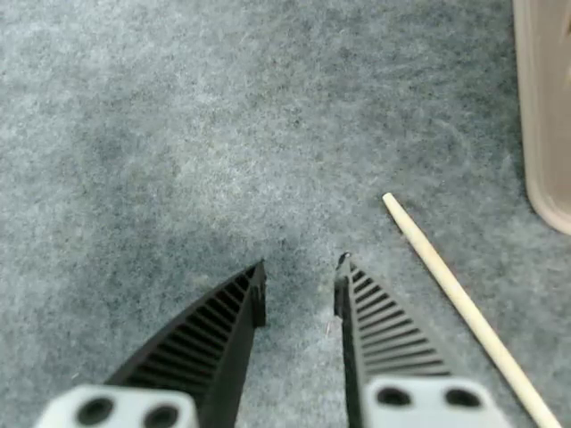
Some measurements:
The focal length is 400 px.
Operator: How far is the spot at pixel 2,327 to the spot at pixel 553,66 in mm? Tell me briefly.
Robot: roughly 232 mm
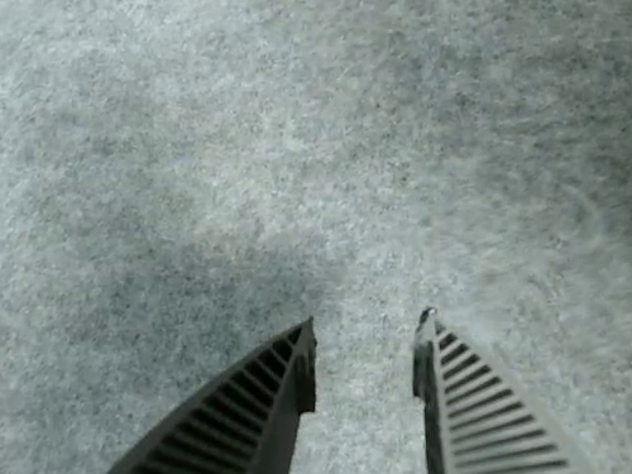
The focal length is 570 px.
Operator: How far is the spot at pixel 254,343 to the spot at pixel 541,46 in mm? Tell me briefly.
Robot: roughly 146 mm
